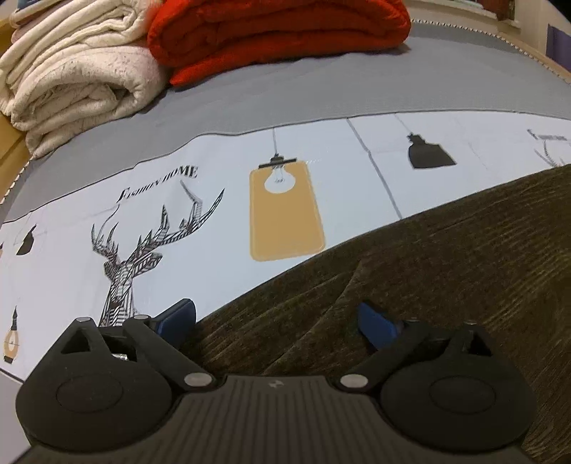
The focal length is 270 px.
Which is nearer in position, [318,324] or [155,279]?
[318,324]

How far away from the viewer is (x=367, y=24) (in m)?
0.416

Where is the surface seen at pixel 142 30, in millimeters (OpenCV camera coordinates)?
(-313, -483, 413)

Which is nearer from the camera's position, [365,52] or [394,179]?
[394,179]

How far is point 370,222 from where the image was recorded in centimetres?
21.4

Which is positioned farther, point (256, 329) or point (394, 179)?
point (394, 179)

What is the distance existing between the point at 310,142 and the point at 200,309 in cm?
21.8

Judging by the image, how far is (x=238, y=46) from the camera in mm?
471

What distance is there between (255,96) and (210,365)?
1.359 ft

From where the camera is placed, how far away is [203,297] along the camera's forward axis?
19.9cm

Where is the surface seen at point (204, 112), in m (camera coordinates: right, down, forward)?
(-0.126, -0.216, 0.409)

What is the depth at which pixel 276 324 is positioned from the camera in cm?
14.8

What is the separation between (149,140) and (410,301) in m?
0.441

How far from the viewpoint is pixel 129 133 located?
0.444 meters

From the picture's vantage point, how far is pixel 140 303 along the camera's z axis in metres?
0.204

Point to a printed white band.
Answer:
(178, 213)

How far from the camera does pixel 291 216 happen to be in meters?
0.233

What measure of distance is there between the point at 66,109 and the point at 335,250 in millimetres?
771
